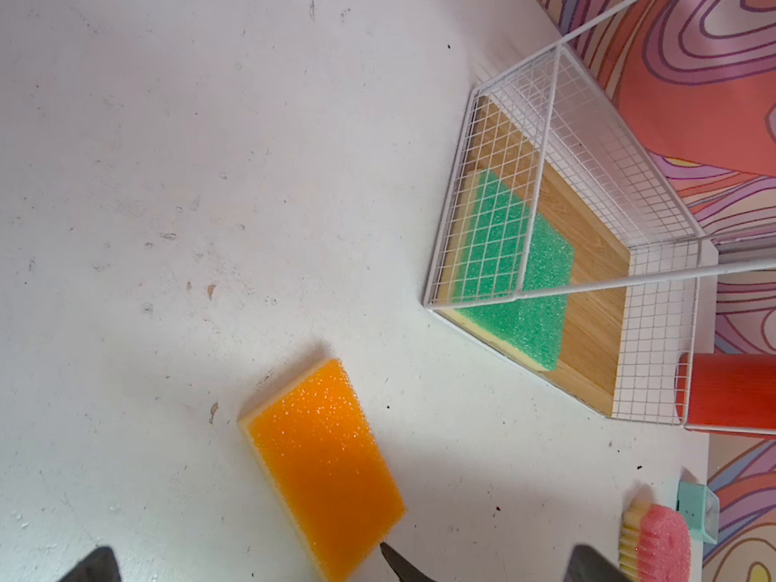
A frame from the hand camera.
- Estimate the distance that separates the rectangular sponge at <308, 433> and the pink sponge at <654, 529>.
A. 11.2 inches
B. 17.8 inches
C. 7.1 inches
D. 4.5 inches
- B
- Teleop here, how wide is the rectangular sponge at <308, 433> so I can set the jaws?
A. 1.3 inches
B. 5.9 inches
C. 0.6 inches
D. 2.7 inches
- D
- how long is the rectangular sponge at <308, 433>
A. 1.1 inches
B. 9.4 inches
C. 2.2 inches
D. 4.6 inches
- D
